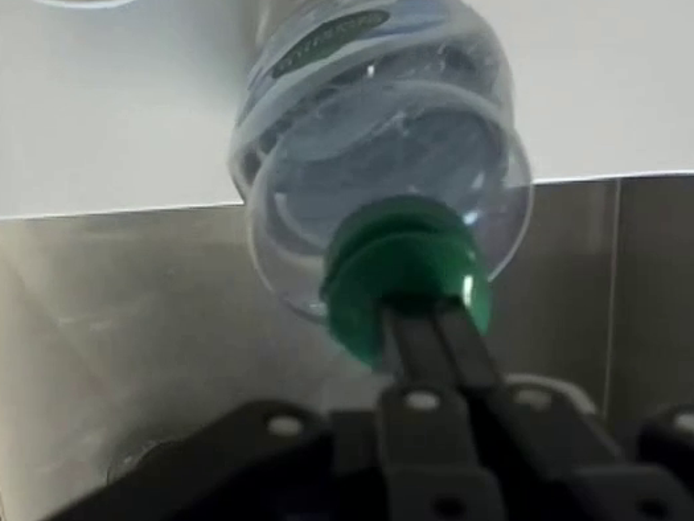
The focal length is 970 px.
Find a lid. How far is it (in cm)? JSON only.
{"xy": [401, 250], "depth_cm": 17.3}
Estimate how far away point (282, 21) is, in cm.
37.7
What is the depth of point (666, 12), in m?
0.368
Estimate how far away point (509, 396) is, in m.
0.129
